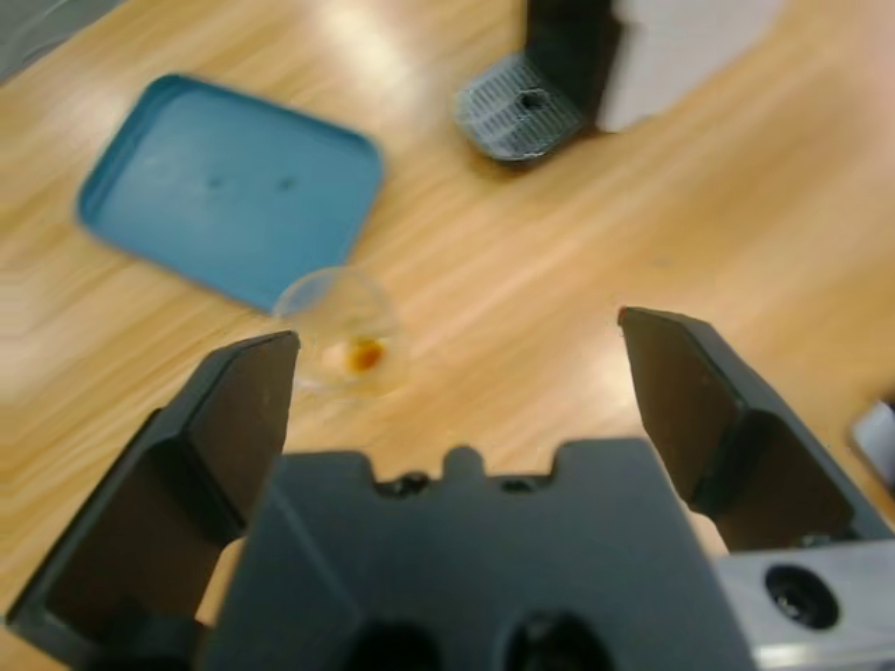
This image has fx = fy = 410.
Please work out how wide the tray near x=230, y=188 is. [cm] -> approximately 16.9 cm
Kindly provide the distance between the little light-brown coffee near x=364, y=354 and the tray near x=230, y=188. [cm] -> approximately 18.7 cm
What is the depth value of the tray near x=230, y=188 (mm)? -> approximately 348 mm
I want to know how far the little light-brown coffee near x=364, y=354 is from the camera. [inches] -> approximately 12.5 in
